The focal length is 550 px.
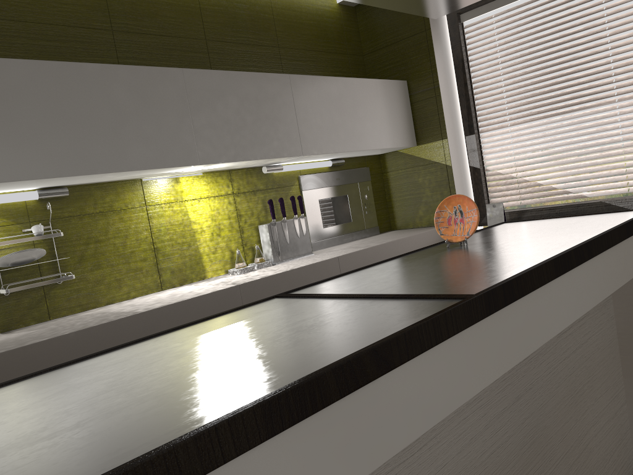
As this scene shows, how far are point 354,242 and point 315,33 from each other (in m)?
1.36

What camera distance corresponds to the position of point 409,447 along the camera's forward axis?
1.30 metres

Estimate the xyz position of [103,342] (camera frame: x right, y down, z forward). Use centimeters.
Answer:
(-76, 37, 196)

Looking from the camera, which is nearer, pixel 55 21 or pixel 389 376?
pixel 389 376

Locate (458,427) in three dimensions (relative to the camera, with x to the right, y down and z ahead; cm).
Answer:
(38, 50, 145)

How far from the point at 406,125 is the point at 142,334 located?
87.9 inches

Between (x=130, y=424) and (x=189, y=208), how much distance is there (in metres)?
2.10

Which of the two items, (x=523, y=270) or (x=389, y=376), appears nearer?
(x=389, y=376)

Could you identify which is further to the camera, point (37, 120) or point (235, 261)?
point (235, 261)

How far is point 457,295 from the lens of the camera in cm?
120

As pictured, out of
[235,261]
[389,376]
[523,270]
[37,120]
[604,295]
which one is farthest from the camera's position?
[235,261]

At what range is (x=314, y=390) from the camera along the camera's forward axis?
2.66ft

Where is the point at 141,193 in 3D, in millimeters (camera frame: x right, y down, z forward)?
(-831, -210, 2598)

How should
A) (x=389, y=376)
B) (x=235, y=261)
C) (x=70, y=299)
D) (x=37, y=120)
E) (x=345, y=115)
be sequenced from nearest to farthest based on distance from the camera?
(x=389, y=376) → (x=37, y=120) → (x=70, y=299) → (x=235, y=261) → (x=345, y=115)

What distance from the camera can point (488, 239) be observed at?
211 cm

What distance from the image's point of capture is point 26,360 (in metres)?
1.78

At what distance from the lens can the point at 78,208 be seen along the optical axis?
2388 millimetres

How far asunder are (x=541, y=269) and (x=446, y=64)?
2.49m

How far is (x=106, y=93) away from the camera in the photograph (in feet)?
7.11

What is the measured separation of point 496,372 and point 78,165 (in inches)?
65.3

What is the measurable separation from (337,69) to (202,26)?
3.43ft

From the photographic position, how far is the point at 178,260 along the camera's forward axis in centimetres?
271

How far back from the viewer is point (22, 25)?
7.49ft
